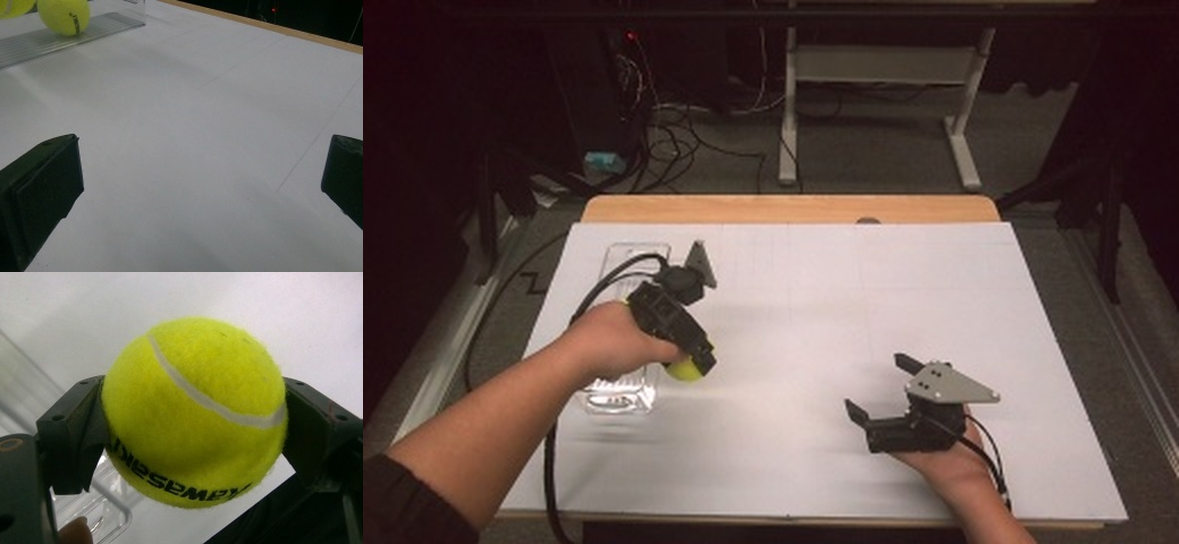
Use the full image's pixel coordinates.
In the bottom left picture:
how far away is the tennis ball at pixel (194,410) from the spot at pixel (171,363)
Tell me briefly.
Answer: Around 1.7 centimetres, point to point.
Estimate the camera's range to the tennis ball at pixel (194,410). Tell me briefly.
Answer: Roughly 7.4 centimetres.
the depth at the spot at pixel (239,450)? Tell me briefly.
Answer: Roughly 7.6 centimetres.
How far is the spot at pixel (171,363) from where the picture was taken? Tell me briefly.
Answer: Roughly 7.7 centimetres.
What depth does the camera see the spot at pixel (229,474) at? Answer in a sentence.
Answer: It's roughly 7.6 centimetres from the lens.
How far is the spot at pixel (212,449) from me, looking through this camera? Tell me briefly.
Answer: Somewhere near 7.4 centimetres.
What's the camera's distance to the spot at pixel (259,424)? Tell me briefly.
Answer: About 7.7 centimetres.
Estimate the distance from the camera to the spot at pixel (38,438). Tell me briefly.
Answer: Roughly 7.2 centimetres.
